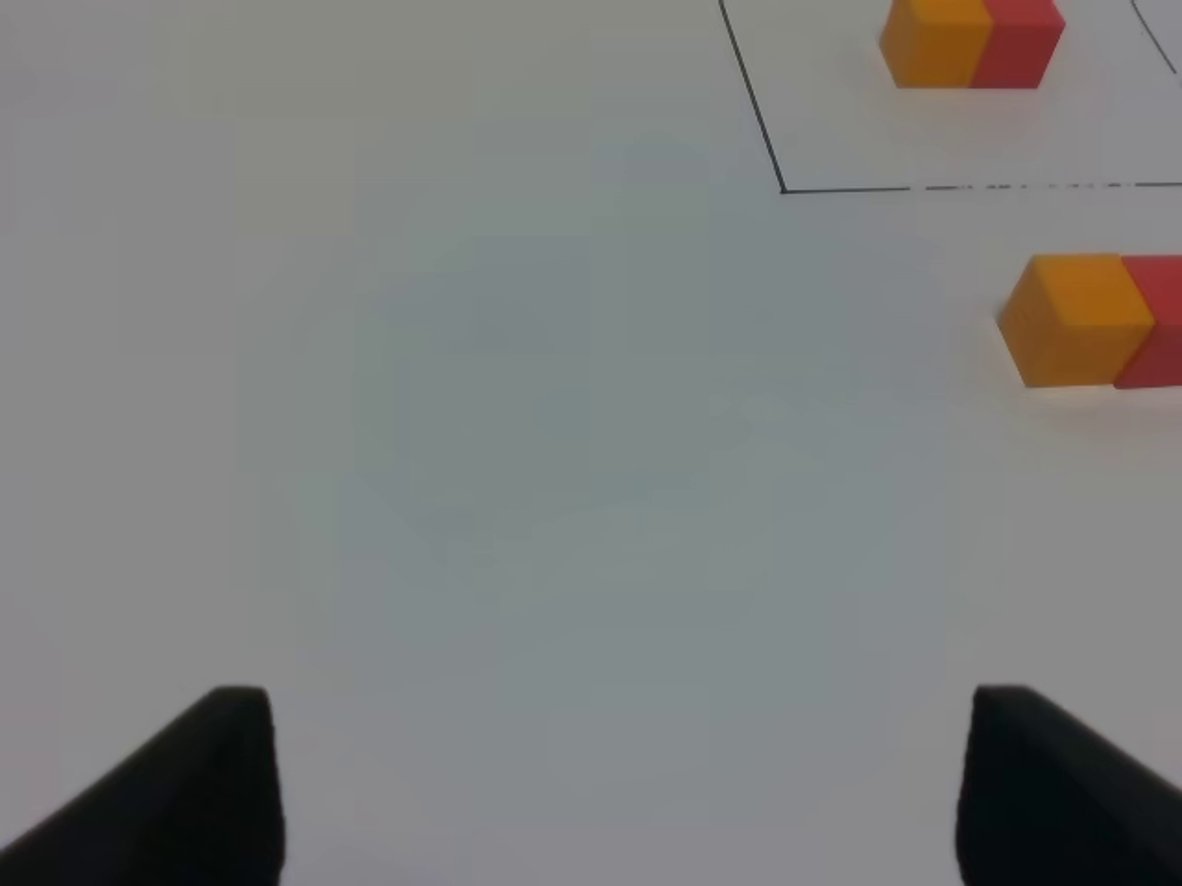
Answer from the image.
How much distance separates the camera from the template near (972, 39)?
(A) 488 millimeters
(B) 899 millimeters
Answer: (A)
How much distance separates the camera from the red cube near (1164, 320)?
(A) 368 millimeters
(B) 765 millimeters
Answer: (A)
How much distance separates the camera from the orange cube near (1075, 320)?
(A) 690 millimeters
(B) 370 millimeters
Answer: (B)
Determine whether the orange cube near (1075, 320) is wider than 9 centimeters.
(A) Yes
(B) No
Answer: (B)
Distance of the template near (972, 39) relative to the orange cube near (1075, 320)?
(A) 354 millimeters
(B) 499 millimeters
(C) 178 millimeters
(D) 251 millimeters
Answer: (C)
